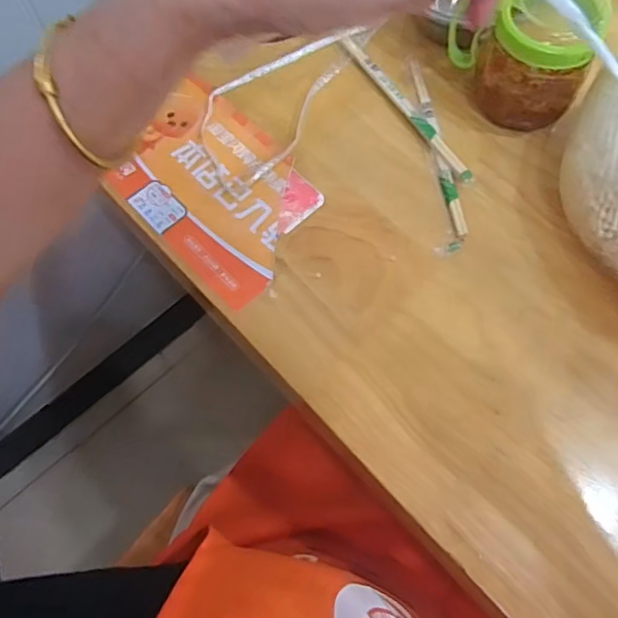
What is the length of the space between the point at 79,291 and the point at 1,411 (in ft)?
0.810

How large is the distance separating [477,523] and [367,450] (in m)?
0.082

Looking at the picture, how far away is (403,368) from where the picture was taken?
1.390 ft

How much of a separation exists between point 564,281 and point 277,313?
0.718 feet

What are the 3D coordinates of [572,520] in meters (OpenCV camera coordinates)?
(0.168, 0.135, 0.381)

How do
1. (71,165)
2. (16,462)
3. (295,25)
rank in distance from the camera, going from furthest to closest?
(16,462) → (71,165) → (295,25)

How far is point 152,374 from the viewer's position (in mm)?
1156

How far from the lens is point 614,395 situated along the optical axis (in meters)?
0.416

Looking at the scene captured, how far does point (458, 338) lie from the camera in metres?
0.432

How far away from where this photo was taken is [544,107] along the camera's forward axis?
0.469 metres

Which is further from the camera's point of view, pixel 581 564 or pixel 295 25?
pixel 581 564

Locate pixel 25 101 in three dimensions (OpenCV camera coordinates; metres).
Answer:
(-0.115, -0.085, 0.231)

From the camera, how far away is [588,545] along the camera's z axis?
1.232 feet

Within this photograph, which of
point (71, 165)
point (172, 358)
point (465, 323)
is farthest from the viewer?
point (172, 358)

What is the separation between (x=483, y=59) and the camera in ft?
1.547

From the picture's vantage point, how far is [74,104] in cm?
23.0

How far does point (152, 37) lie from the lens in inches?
8.25

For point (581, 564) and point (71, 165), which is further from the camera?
point (581, 564)

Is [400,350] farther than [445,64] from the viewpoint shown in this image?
No

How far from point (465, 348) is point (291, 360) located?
4.99 inches

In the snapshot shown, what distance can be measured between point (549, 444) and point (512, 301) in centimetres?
10.5

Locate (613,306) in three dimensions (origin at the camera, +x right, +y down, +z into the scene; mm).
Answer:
(226, -2, 440)

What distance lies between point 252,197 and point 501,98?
21.7 cm
